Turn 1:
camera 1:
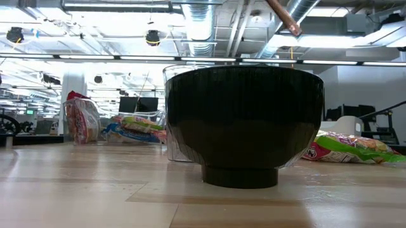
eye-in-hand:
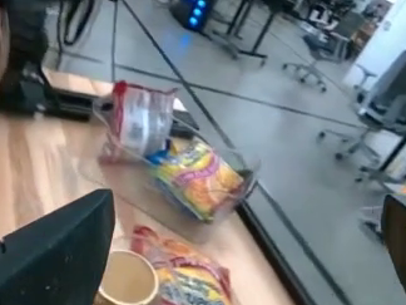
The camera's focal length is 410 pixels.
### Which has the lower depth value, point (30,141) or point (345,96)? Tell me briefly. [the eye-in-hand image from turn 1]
Point (30,141) is nearer the lens.

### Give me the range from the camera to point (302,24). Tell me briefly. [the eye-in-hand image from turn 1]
The camera is 5.44 metres from point (302,24).

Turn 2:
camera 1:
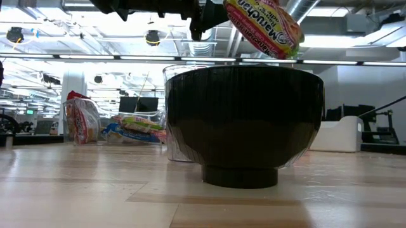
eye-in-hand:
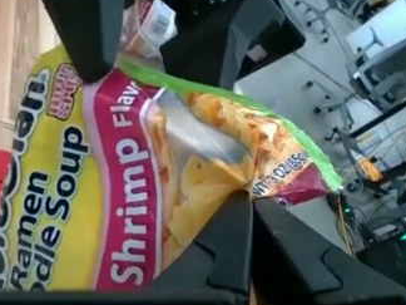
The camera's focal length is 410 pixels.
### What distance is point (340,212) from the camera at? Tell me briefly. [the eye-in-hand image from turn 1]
It's roughly 2.95 metres from the lens.

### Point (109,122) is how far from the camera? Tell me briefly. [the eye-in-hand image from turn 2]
0.12 metres, roughly.

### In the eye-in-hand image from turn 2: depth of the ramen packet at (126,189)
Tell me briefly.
It's about 0.11 metres away.

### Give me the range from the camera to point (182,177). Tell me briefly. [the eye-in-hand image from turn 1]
I'd say 0.59 metres.

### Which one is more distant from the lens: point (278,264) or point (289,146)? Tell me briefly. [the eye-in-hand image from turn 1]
Point (289,146) is further away.

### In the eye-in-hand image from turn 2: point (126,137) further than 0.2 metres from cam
no

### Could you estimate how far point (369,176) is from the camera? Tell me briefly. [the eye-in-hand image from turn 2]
Its depth is about 3.40 metres.

